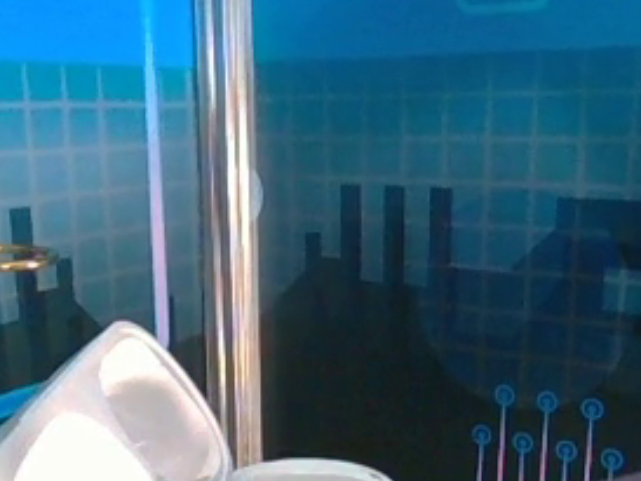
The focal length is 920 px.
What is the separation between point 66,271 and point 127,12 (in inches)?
8.67

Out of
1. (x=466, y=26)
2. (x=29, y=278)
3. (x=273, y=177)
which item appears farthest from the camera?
(x=273, y=177)

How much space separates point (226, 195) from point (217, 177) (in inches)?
0.75

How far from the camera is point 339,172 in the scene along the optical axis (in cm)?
82.4

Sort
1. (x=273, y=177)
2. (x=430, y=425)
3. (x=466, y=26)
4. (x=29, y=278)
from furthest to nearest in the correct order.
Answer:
(x=273, y=177) > (x=430, y=425) > (x=466, y=26) > (x=29, y=278)

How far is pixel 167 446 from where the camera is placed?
90mm

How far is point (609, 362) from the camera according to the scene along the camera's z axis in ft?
2.343

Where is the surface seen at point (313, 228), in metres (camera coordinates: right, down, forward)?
(-0.007, -0.009, 0.844)

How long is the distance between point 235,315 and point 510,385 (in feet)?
0.880

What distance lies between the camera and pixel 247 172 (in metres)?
0.860

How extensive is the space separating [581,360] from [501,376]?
0.070 meters

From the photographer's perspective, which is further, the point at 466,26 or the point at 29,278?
the point at 466,26

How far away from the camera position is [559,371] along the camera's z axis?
0.736 metres

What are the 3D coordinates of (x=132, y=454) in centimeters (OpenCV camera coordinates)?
(-1.6, 1.9, 7.8)

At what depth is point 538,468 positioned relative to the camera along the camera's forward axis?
754mm

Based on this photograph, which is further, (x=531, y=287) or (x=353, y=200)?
(x=353, y=200)

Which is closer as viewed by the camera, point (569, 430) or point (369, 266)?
point (569, 430)

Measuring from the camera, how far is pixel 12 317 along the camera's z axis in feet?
2.257

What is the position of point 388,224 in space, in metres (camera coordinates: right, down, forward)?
(0.059, -0.013, 0.804)

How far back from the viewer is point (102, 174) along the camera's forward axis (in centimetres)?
75.9

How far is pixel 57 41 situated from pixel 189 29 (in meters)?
0.154

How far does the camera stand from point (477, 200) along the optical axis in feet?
2.489

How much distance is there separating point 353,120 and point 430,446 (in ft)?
0.969
